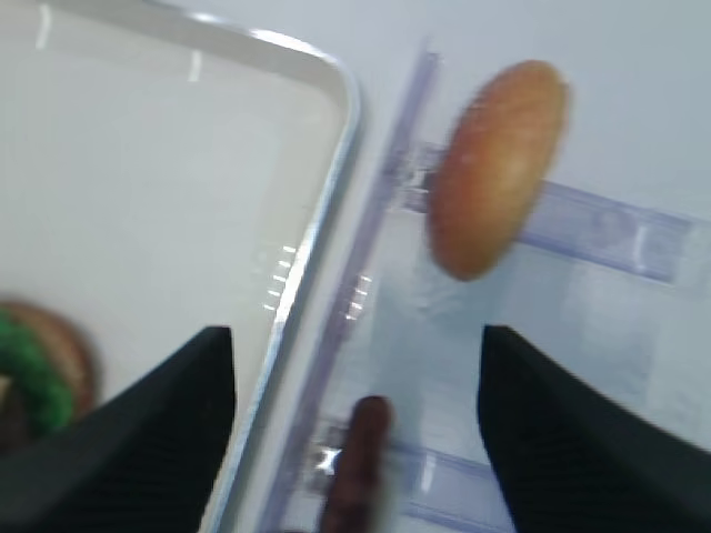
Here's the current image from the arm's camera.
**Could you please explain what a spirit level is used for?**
A spirit level is used to check whether a surface is perfectly horizontal or vertical.

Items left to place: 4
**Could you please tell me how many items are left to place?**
4 items

**Compute the depth of point 608,134 in camera coordinates. Answer in meters. Leave out the unit.**
0.271

**For this image, determine the depth of point 633,399. Answer in meters. Leave out the unit.**
0.270

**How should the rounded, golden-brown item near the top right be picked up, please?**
Grip it gently by its sides, using only light pressure so that it isn't squashed or marked.

**What's the z-distance of the spot located at 356,462 from the camera, in meters? Leave out the unit.**
0.249

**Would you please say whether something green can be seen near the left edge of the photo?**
Yes, it can.

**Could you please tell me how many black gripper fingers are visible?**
There are two black gripper fingers in view.

